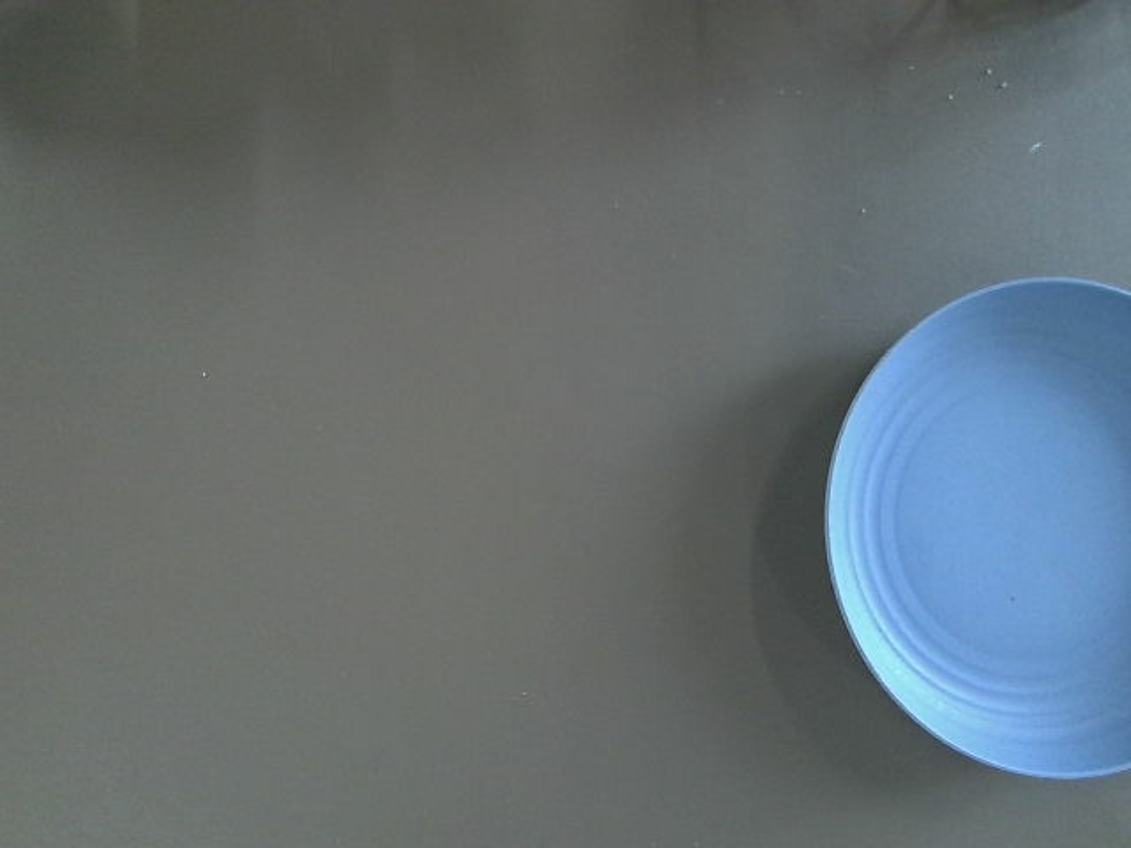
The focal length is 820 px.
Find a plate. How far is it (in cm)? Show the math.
Pixel: (979, 499)
Endpoints: (978, 292), (978, 758)
Size in pixels = 758 - 292 = 466 px
Physical size: about 20.7 cm
Depth = focal length * physical size / size in pixels = 820 * 20.7 / 466 = 36.4 cm
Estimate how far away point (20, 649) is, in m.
0.350
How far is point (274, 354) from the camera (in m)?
0.370
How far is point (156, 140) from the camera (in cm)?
37.2
